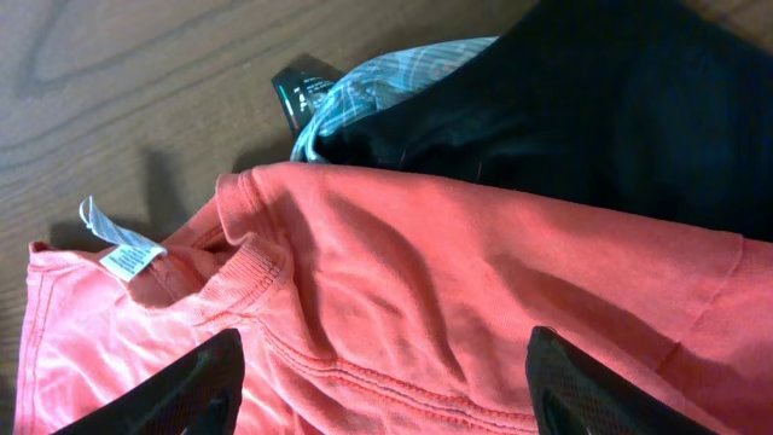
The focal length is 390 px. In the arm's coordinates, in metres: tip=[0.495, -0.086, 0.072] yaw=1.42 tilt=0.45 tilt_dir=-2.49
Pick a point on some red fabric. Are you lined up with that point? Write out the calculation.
Red fabric: pixel (384, 277)
Where the gripper would land: (431, 292)
Error right in the image ≈ -0.017 m
Error up in the image ≈ 0.006 m
Image right, in the arm's axes = (cos(yaw), sin(yaw)) = (cos(1.42), sin(1.42)) = (0.150, 0.989)
Image up, in the arm's axes = (-sin(yaw), cos(yaw)) = (-0.989, 0.150)
Move = error right × image right + error up × image up = -0.017 × (0.150, 0.989) + 0.006 × (-0.989, 0.150) = (-0.008, -0.016) m
New position = tip + move = (0.495, -0.086) + (-0.008, -0.016) = (0.487, -0.102) m
Distance to move = √((-0.008)² + (-0.016)²) = 0.018 m
Lined up (within 0.02 m)? 0.018 < 0.02, so yes
